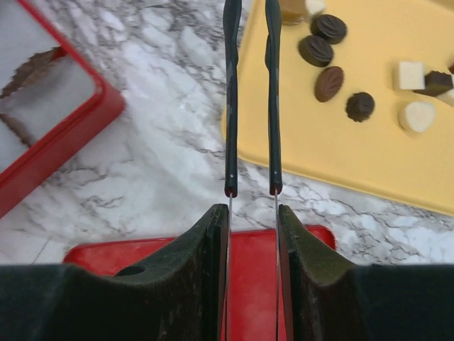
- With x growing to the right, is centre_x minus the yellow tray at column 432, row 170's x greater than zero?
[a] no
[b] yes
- a
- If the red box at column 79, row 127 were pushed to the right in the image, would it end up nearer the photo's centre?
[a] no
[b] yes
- b
